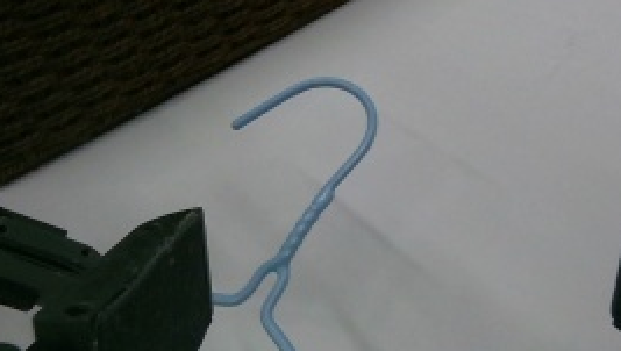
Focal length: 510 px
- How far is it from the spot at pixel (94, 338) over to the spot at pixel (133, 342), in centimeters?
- approximately 0.8cm
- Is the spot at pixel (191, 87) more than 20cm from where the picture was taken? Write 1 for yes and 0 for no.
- 1
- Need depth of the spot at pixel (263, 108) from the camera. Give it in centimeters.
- approximately 33.2cm
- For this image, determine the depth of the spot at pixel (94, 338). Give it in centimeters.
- approximately 6.4cm
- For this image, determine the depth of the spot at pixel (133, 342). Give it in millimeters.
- approximately 71mm
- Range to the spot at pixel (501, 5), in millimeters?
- approximately 363mm
